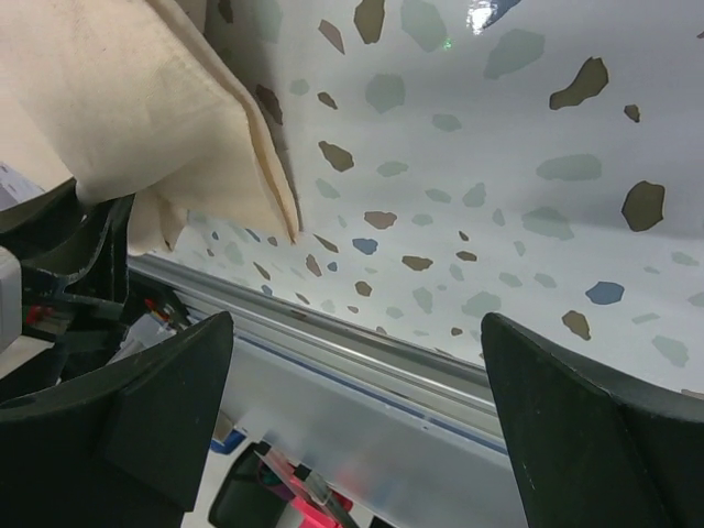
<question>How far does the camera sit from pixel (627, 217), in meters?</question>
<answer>0.150</answer>
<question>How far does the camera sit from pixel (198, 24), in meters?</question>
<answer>0.186</answer>
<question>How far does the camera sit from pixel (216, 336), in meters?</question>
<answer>0.131</answer>
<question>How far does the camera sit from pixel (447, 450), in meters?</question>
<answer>0.385</answer>
